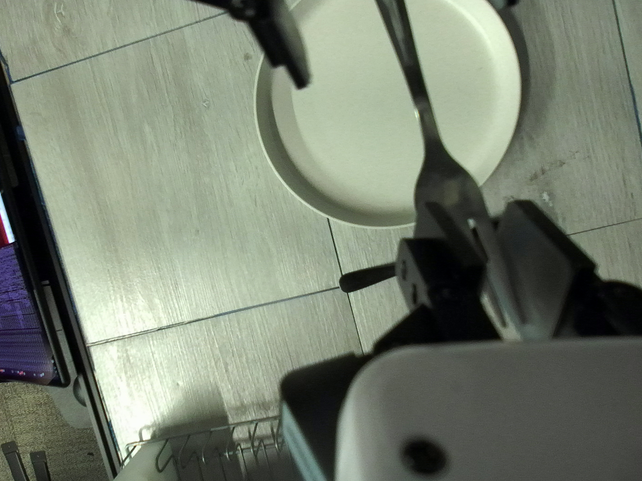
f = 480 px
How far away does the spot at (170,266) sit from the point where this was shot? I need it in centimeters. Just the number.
51.7

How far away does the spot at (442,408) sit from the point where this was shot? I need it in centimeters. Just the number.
7.5

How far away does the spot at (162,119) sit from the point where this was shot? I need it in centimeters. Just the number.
49.7

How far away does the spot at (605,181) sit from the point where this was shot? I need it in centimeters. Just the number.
48.3

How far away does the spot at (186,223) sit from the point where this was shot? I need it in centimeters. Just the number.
51.0

